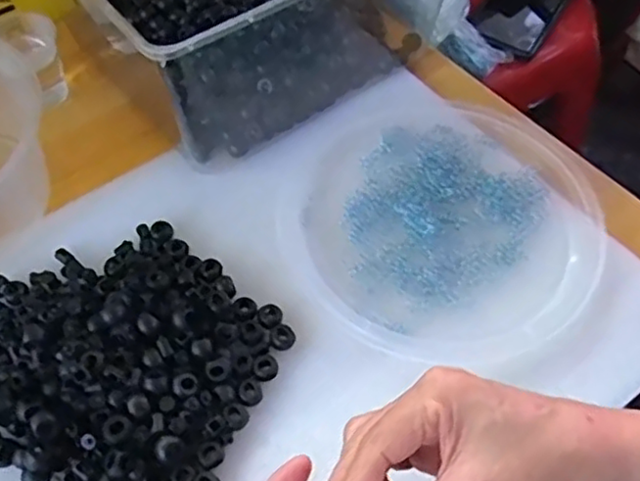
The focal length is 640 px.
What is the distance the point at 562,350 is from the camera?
0.448 metres

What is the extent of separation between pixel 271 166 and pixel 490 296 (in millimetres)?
210

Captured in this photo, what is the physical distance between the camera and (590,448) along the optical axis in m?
0.292

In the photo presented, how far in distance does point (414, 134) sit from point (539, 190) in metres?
0.114

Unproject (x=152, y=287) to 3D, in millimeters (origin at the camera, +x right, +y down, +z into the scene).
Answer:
(-123, 34, 465)

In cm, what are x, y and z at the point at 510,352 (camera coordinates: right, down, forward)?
(13.1, 7.7, 44.6)

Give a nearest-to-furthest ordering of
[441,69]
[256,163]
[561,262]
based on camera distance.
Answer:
[561,262], [256,163], [441,69]

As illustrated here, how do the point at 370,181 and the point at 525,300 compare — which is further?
the point at 370,181

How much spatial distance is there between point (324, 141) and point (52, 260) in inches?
9.66

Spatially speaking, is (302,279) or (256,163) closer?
(302,279)

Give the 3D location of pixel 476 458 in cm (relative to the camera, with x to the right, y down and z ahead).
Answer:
(7.1, 9.9, 29.1)

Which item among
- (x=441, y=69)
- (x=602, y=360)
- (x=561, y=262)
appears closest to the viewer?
(x=602, y=360)

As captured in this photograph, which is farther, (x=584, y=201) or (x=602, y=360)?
(x=584, y=201)

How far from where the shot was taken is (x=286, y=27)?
590 millimetres

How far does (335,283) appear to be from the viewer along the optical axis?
0.480m

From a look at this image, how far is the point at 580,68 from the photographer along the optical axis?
777 millimetres

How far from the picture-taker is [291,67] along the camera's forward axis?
0.572 m

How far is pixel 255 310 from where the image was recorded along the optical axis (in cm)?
46.9

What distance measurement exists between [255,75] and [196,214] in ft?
0.454

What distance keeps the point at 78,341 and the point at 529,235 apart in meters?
0.342

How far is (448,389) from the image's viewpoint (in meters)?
0.303

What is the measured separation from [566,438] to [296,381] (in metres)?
0.197

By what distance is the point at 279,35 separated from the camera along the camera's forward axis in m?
0.583
